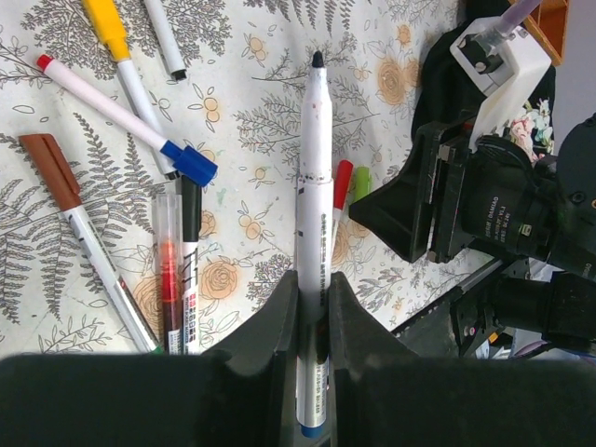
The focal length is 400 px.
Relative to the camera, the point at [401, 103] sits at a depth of 40 centimetres.
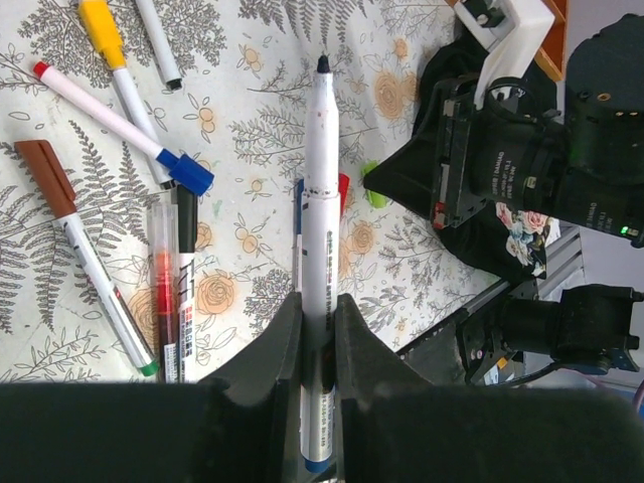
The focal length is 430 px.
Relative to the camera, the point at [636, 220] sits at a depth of 23 centimetres.
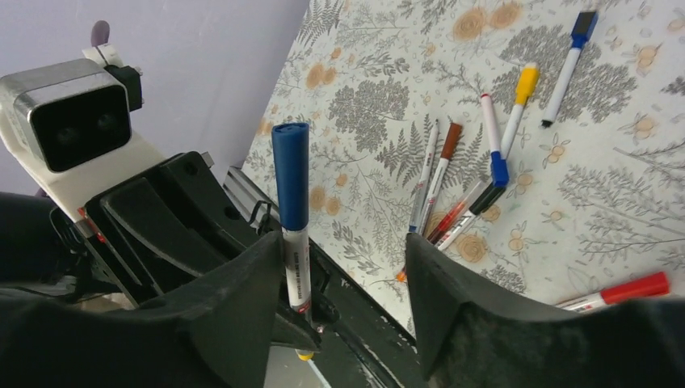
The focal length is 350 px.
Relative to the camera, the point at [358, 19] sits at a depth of 54 centimetres.
